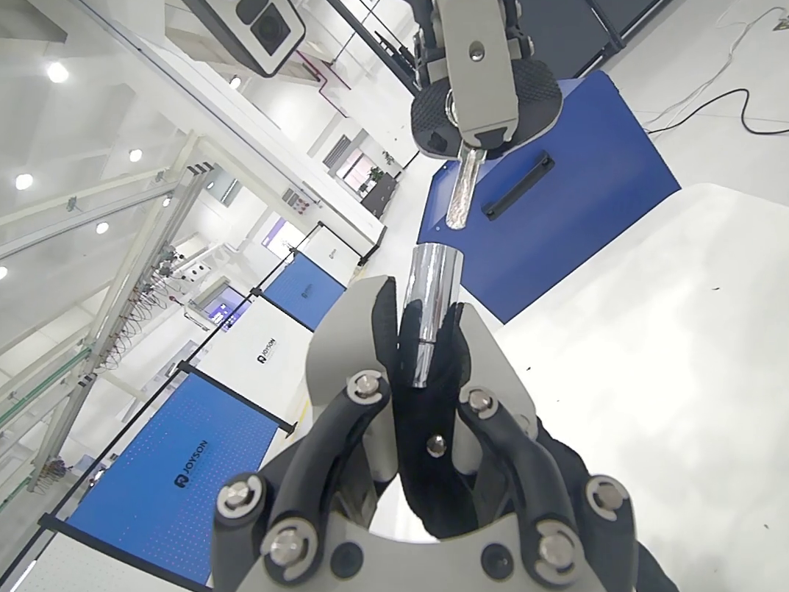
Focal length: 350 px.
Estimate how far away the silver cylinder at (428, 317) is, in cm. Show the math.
True span ≈ 5.1 cm
Edges: (417, 388), (440, 244)
Span in the image = √((440 − 417)² + (388 − 244)²) = 146 px
Distance from the camera = focal length × true span ÷ span in the image = 350 × 5.1 ÷ 146 = 12.2 cm
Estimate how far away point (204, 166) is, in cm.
526.5
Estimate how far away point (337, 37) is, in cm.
604.8
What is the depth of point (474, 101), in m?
0.121
